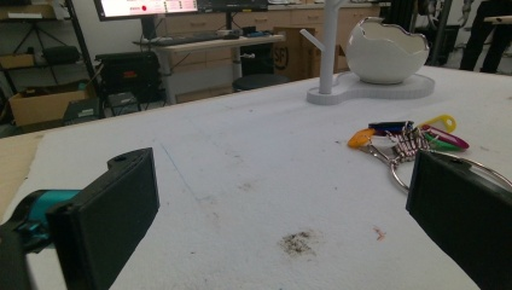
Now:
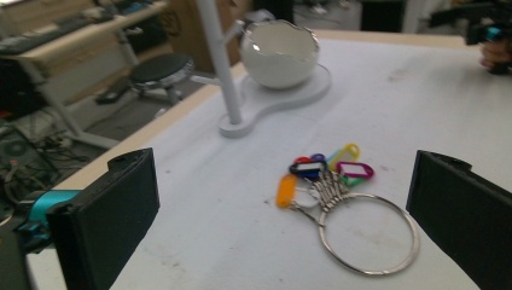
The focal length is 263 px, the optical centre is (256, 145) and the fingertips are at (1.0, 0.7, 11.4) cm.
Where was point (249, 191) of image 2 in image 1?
[322, 133]
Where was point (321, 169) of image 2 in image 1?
[406, 125]
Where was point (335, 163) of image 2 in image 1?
[423, 124]
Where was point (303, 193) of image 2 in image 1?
[380, 139]
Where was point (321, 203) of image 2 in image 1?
[398, 149]
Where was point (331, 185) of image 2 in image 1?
[413, 140]
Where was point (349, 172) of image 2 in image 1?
[438, 134]
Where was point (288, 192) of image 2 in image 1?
[363, 137]
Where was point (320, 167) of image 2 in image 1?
[405, 123]
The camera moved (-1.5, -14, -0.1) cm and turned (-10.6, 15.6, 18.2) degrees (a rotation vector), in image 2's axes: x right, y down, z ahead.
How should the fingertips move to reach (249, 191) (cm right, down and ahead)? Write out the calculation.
In image 1: (322, 133)
Lens distortion: small
Corrected for the turn = (322, 133) rotated by (10.6, -15.6, -18.2) degrees = (236, 76)
Parallax in y = 76 - 191 = -115 px
Pixels from centre = 76 - 145 = -69 px
Depth = (focal length * move down - pixels from centre * move ahead) / parallax = (263 * (-14) - (-69) * (-0.1)) / (-115) = (-3682 - 6.9) / (-115) = -3688.9 / (-115) = 32.1 cm
Right of the camera = (x - centre x) * depth / focal length = (249 - 256) * 32.1 / 263 = -0.9 cm
Down from the camera = (y - centre y) * depth / focal length = (191 - 145) * 32.1 / 263 = 5.6 cm
Offset = (right, down, depth) - fingertips = (-0.9, 5.6, 32.1) - (1.0, 0.7, 11.4) = (-1.9, 4.9, 20.7) cm
If I closed now, would that point be between the fingertips? no
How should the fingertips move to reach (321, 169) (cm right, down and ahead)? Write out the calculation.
In image 1: (406, 125)
Lens distortion: small
Corrected for the turn = (406, 125) rotated by (10.6, -15.6, -18.2) degrees = (307, 47)
Parallax in y = 47 - 169 = -122 px
Pixels from centre = 47 - 145 = -98 px
Depth = (focal length * move down - pixels from centre * move ahead) / parallax = (263 * (-14) - (-98) * (-0.1)) / (-122) = (-3682 - 9.8) / (-122) = -3691.8 / (-122) = 30.3 cm
Right of the camera = (x - centre x) * depth / focal length = (321 - 256) * 30.3 / 263 = 7.5 cm
Down from the camera = (y - centre y) * depth / focal length = (169 - 145) * 30.3 / 263 = 2.8 cm
Offset = (right, down, depth) - fingertips = (7.5, 2.8, 30.3) - (1.0, 0.7, 11.4) = (6.5, 2.1, 18.9) cm
If I closed now, would that point be between the fingertips? no
